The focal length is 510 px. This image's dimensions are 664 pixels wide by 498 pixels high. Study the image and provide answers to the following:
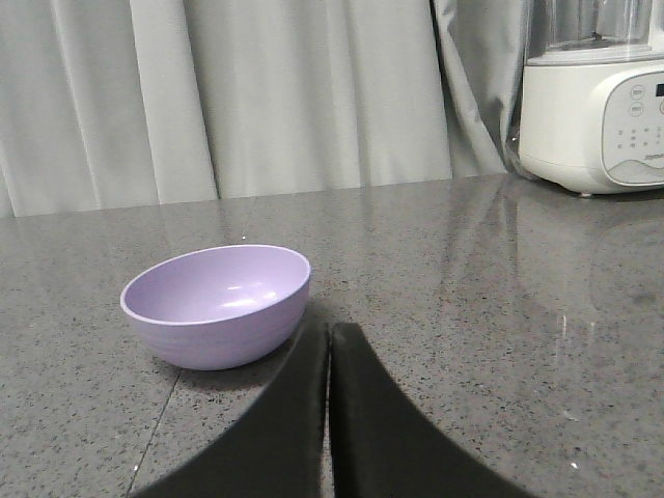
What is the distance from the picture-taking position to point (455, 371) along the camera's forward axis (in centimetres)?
34.0

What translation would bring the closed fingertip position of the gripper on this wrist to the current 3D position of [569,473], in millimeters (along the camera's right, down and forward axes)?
(116, 87, 134)

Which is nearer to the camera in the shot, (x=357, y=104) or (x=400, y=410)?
(x=400, y=410)

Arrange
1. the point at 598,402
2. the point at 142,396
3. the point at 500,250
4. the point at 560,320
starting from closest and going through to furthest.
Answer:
the point at 598,402, the point at 142,396, the point at 560,320, the point at 500,250

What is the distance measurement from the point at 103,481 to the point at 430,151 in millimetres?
668

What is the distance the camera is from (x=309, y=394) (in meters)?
0.086

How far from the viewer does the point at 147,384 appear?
357 millimetres

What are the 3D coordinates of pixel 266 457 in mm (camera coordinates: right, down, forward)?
(-8, 29, 67)

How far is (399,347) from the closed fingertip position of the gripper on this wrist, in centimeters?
26.3

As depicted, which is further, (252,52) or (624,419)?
(252,52)

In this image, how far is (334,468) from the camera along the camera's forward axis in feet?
0.349

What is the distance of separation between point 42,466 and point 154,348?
0.283 feet

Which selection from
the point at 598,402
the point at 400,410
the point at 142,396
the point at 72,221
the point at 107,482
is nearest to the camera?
the point at 400,410

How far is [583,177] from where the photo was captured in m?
0.646

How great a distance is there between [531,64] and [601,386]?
51.9 centimetres

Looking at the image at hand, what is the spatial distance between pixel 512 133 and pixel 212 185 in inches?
19.10

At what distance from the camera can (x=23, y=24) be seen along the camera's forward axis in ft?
2.481

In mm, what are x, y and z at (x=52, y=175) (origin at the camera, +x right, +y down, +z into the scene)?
(-439, -93, 825)

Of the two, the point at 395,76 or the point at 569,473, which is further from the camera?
the point at 395,76

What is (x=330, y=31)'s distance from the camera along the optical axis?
77.7cm

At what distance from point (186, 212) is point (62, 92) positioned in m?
0.265

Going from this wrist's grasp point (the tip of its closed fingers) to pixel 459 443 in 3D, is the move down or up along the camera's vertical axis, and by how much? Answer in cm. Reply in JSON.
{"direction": "down", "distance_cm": 8.2}

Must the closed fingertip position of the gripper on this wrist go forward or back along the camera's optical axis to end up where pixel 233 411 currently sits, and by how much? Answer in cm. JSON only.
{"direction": "forward", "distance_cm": 20.0}

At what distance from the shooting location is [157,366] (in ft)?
1.234

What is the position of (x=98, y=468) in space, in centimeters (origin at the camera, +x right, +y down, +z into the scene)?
(-12.7, 12.8, 28.6)

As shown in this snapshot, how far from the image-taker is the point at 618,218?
1.938ft

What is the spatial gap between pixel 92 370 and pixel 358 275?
24.2 centimetres
